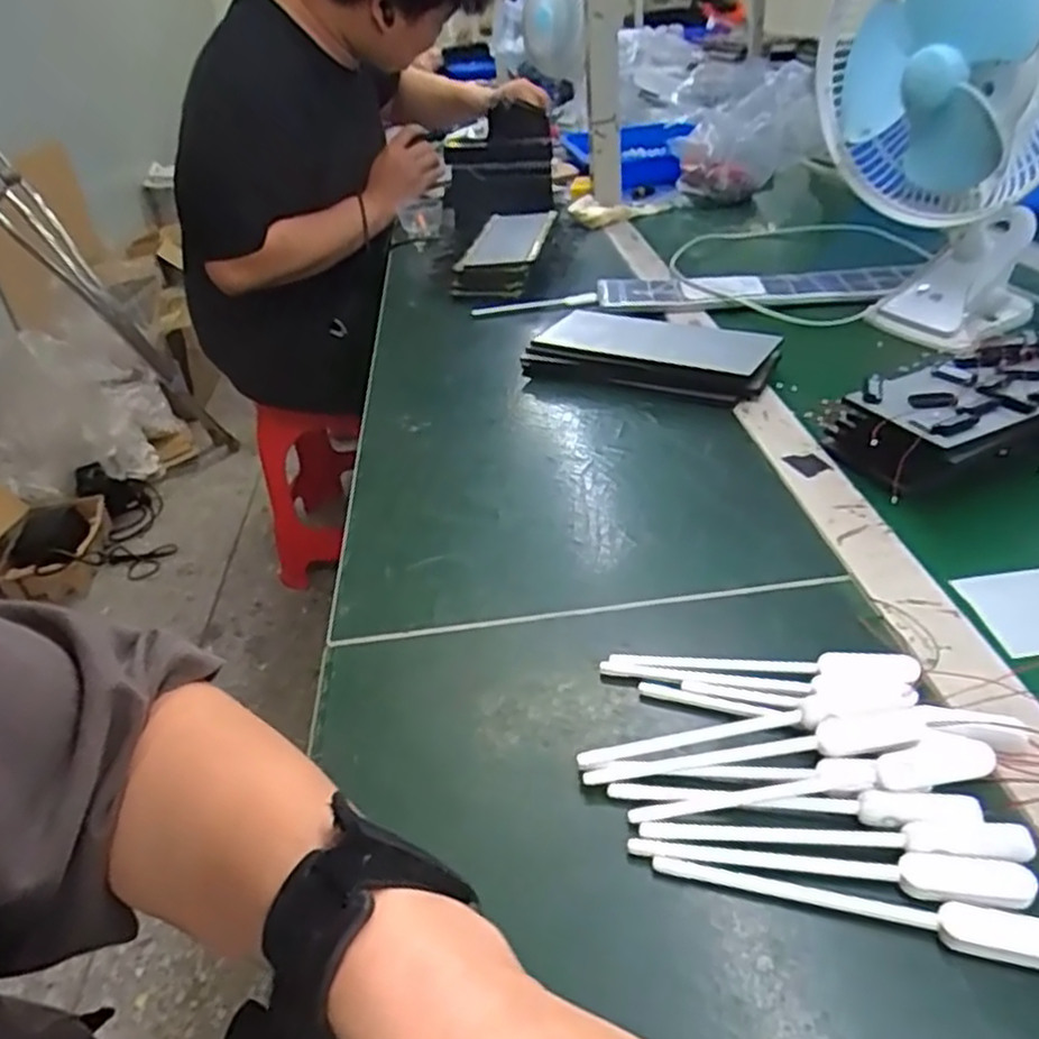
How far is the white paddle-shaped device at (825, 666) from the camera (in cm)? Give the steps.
Edges: (613, 654), (922, 671)
Actual size ≈ 15.5 cm
Apparent size = √((922 - 613)² + (671 - 654)²) = 309 px
Focal length ≈ 770 px
Depth = focal length · actual size / apparent size = 770 · 15.5 / 309 = 38.6 cm
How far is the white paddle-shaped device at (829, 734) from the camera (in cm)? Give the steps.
Edges: (583, 777), (924, 725)
Actual size ≈ 15.0 cm
Apparent size = √((924 - 583)² + (777 - 725)²) = 345 px
Depth = focal length · actual size / apparent size = 770 · 15.0 / 345 = 33.5 cm
